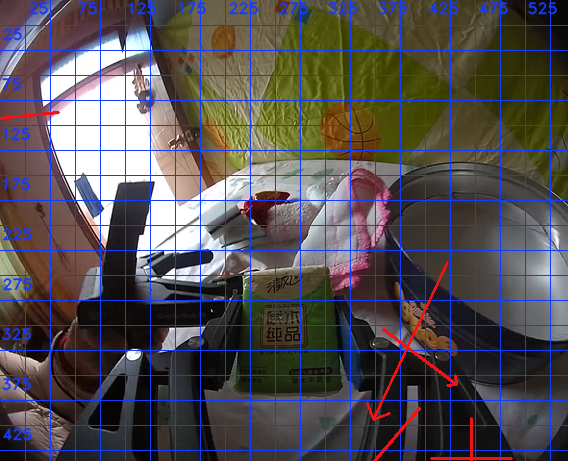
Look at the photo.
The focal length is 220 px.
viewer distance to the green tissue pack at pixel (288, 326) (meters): 0.097
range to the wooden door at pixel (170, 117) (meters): 0.794
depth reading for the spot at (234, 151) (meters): 0.753
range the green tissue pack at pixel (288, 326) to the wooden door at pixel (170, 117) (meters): 1.089
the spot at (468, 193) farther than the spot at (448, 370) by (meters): 0.178
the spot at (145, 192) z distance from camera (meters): 0.126
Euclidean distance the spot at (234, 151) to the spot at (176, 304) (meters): 0.747
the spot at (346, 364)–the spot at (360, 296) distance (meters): 0.122
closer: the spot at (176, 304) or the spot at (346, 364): spot at (346, 364)
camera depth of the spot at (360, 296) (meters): 0.194
